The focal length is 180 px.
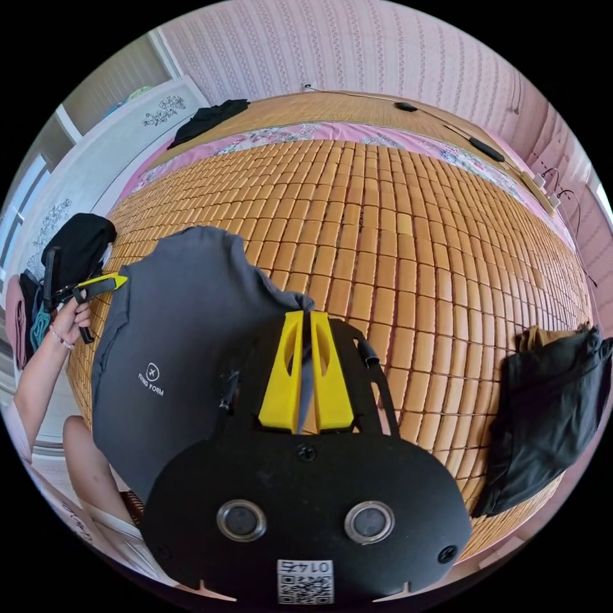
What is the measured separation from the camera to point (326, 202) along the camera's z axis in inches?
8.85

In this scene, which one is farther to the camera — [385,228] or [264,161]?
[264,161]

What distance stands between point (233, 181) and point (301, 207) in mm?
191

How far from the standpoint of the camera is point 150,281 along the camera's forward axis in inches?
9.31

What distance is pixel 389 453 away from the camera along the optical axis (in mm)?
42

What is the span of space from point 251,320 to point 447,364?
0.21 metres

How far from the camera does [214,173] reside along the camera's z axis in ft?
1.06

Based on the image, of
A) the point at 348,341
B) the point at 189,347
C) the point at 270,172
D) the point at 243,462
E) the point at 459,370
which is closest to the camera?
the point at 243,462

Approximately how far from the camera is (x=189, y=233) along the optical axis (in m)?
0.25

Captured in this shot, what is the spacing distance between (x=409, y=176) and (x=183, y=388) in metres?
0.47

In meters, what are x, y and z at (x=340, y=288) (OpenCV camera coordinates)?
(0.037, -0.026, 0.186)

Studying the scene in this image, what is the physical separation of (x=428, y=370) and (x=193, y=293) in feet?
0.96

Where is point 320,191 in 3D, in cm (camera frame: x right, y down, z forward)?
(2.2, -18.2, 23.4)

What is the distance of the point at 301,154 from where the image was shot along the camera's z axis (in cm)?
28.0

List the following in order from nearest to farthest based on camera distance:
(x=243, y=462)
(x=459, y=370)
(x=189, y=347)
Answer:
(x=243, y=462) < (x=459, y=370) < (x=189, y=347)

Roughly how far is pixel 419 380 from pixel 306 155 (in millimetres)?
417

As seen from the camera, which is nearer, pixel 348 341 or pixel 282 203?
pixel 348 341

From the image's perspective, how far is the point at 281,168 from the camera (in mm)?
271

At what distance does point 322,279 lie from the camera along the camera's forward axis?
19.2 cm

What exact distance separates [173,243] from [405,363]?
0.38 meters

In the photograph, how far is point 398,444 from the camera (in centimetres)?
4.4

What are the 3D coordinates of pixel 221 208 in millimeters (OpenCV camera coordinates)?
(-147, -183, 263)

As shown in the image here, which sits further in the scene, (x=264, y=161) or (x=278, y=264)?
(x=264, y=161)
